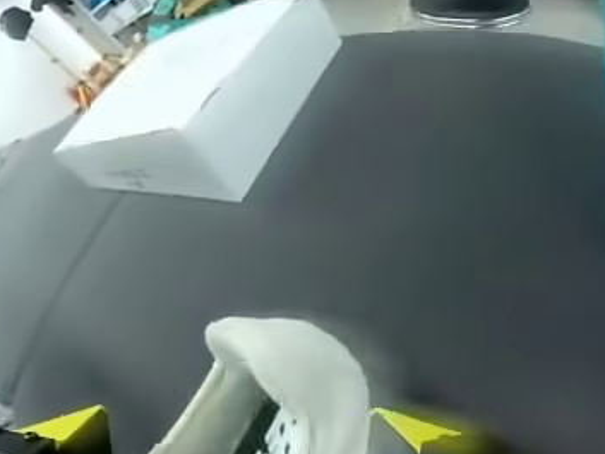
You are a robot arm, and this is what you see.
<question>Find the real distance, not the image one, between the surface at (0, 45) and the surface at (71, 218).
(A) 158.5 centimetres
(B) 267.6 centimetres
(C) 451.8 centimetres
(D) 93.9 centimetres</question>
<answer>C</answer>
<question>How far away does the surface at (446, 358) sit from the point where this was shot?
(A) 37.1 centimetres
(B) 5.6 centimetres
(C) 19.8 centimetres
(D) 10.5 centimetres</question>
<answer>C</answer>
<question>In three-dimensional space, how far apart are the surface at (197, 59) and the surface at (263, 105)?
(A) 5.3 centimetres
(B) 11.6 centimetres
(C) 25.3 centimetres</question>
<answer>B</answer>
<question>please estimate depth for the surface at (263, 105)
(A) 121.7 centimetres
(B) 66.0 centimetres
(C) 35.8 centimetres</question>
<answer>C</answer>
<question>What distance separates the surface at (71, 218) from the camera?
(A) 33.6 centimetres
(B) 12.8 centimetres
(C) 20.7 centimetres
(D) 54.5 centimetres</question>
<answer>D</answer>
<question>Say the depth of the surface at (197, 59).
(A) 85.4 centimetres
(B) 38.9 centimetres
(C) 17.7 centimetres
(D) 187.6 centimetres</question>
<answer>B</answer>
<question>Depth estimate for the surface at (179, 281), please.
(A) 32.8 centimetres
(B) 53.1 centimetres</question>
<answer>A</answer>
